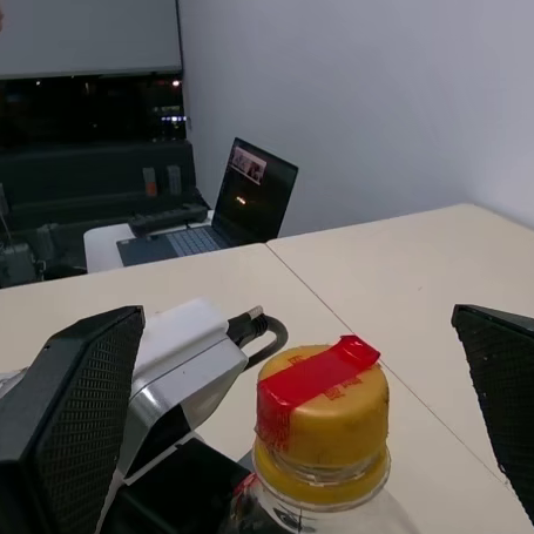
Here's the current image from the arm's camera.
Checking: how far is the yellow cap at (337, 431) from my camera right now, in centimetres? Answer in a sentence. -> The camera is separated from the yellow cap at (337, 431) by 8.6 cm.
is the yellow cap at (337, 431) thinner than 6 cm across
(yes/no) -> Yes.
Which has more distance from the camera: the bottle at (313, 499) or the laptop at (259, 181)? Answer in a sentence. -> Comparing the laptop at (259, 181) with the bottle at (313, 499), the object at greater depth is the laptop.
